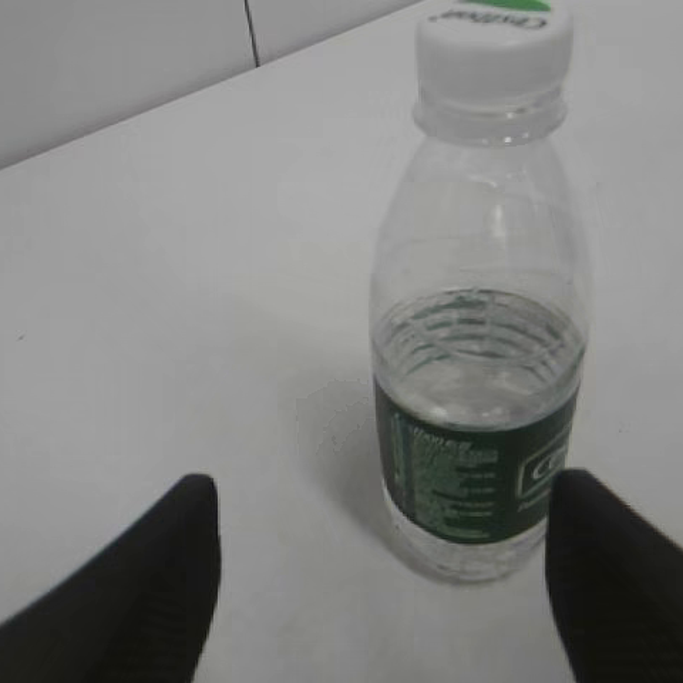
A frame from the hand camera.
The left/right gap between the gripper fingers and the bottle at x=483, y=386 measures 1.1 inches to the right.
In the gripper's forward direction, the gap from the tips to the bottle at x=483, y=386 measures 2.6 inches.
